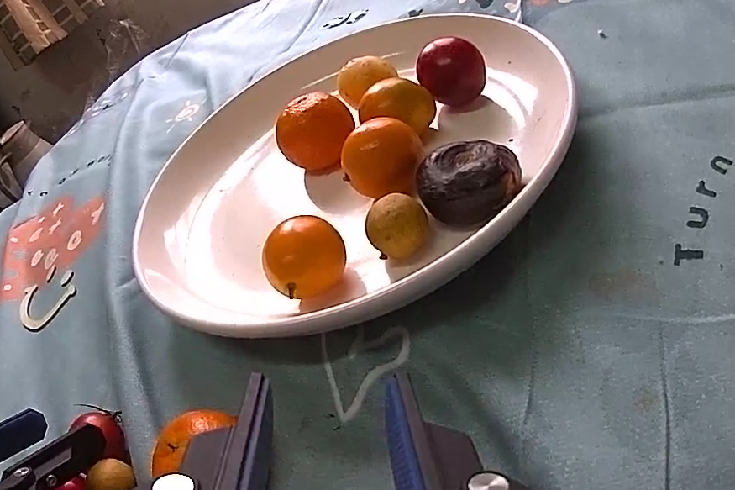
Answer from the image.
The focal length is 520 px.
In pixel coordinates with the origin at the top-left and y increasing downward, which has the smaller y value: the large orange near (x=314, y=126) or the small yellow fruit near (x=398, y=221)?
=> The large orange.
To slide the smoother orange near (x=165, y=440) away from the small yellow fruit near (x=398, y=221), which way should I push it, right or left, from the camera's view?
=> Left.
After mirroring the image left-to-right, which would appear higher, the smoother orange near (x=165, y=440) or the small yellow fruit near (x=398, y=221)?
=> The small yellow fruit.
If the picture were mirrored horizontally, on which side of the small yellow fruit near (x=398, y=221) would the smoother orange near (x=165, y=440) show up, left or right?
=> Right.
